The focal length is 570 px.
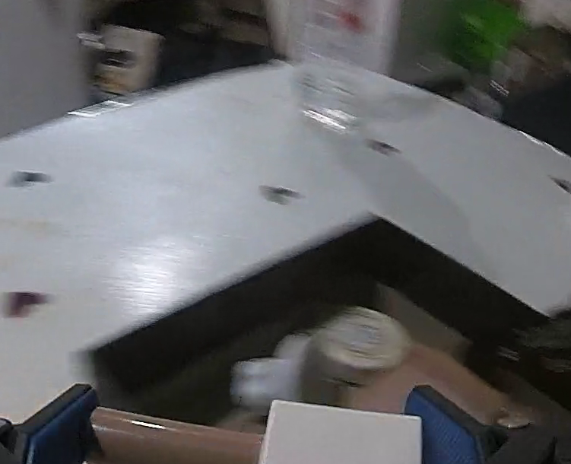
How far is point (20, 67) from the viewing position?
1049mm

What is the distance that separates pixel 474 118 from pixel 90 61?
0.848 meters

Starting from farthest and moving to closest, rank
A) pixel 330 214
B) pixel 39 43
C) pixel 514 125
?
pixel 514 125
pixel 39 43
pixel 330 214

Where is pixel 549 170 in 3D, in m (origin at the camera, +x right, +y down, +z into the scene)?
(0.304, -0.073, 0.603)

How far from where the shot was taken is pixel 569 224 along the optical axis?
504 mm

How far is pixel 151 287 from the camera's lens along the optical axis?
1.221ft

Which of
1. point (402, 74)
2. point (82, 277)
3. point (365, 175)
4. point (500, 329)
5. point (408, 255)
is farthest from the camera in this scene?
point (402, 74)

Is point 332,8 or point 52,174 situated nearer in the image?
point 52,174

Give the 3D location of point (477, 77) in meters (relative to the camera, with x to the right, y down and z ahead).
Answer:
(0.699, -0.562, 1.938)

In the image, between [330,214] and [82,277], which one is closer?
[82,277]

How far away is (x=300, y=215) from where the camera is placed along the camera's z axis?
465mm

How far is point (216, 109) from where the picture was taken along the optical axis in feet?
2.084

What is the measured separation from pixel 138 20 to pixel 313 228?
0.878 m

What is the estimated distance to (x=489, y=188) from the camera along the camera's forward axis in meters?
0.543

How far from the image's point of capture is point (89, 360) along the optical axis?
0.757 ft

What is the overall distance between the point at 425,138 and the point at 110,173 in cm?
34.7

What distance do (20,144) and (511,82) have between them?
5.251 ft

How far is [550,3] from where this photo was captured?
4.925ft

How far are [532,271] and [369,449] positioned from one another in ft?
1.185

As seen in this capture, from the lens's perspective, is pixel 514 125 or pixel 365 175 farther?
pixel 514 125

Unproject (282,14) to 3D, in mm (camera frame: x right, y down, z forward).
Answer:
(-4, -866, 2147)

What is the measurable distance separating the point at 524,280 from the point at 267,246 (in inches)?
8.00

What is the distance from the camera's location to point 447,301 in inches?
12.69
